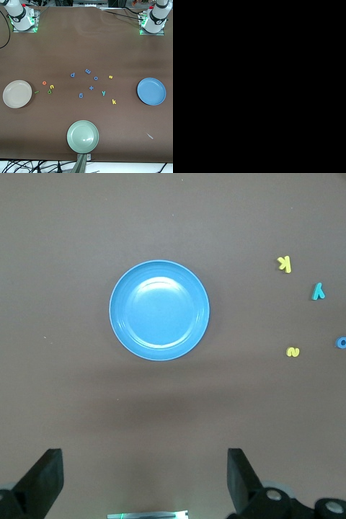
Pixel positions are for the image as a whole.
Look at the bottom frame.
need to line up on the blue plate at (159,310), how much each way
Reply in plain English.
To line the gripper up with the blue plate at (159,310), it should move 0.1 in right and 4.1 in up.
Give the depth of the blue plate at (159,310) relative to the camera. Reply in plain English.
From the viewpoint of this photo, the blue plate at (159,310) is 22.3 in away.
